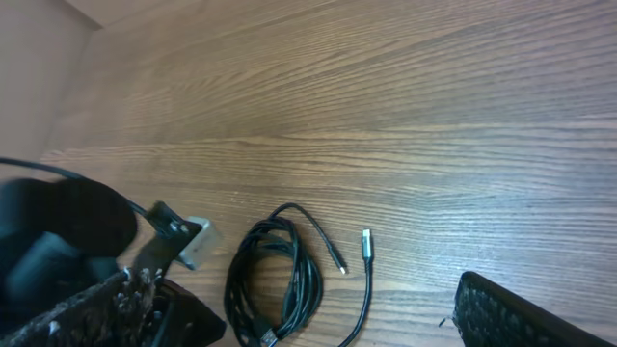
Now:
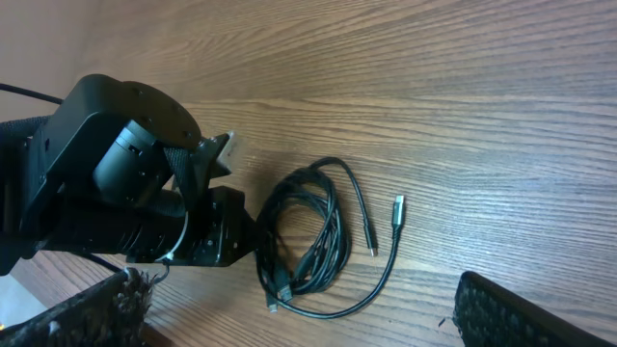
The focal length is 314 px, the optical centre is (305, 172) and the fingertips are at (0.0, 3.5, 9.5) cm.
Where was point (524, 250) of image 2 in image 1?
[490, 262]
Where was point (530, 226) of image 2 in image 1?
[493, 240]
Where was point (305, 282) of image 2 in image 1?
[284, 324]
